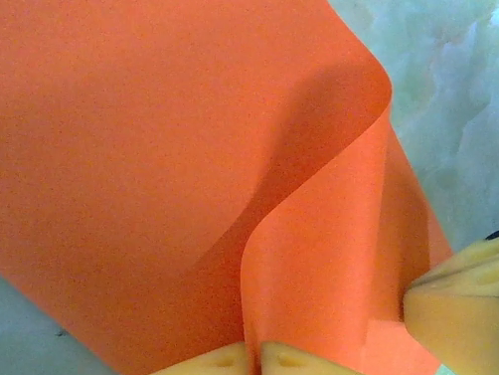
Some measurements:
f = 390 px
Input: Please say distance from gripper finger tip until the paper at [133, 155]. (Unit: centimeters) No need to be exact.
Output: ~5 cm
